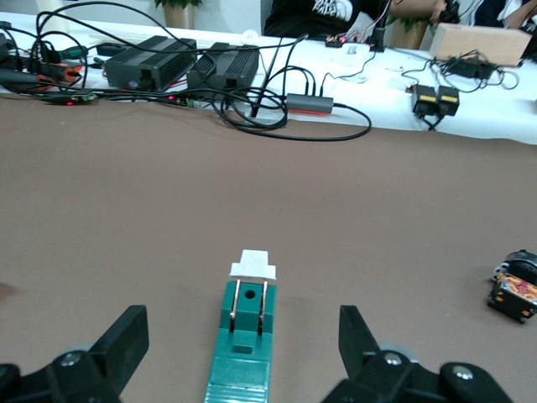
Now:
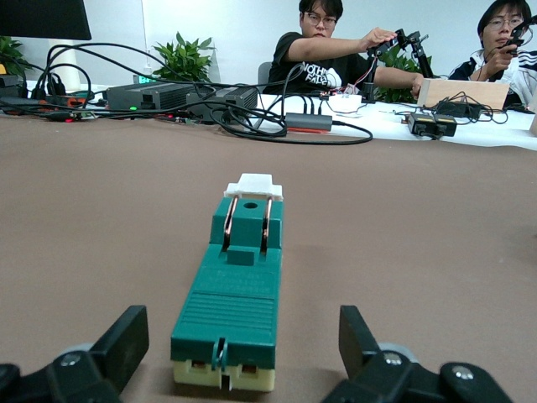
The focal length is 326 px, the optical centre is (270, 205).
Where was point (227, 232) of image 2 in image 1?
[232, 316]
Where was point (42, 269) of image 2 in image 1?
[91, 328]
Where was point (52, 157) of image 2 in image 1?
[67, 170]
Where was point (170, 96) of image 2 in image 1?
[169, 66]
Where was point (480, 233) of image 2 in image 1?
[441, 278]
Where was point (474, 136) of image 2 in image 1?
[475, 116]
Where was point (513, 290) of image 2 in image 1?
[448, 348]
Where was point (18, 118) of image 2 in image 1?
[20, 100]
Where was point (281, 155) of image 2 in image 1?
[280, 162]
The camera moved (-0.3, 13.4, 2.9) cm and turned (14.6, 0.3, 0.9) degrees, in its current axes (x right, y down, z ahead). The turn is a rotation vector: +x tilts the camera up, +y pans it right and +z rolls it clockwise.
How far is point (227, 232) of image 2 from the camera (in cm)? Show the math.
Same point in image 1: (232, 316)
Lens distortion: small
With the camera's turn undone = (232, 316) rotated by (-14.6, -0.3, -0.9) degrees = (228, 421)
Parallax in y = 421 - 232 = 189 px
Pixels from centre = 421 - 205 = 216 px
Depth = (focal length * move down - pixels from centre * move ahead) / parallax = (326 * 13.4 - 216 * 2.9) / 189 = (4368.4 - 626.4) / 189 = 3742 / 189 = 19.8 cm
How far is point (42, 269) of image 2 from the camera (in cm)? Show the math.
Same point in image 1: (91, 328)
Lens distortion: small
With the camera's turn undone = (91, 328) rotated by (-14.6, -0.3, -0.9) degrees = (65, 440)
Parallax in y = 440 - 269 = 171 px
Pixels from centre = 440 - 205 = 235 px
Depth = (focal length * move down - pixels from centre * move ahead) / parallax = (326 * 13.4 - 235 * 2.9) / 171 = (4368.4 - 681.5) / 171 = 3686.9 / 171 = 21.6 cm
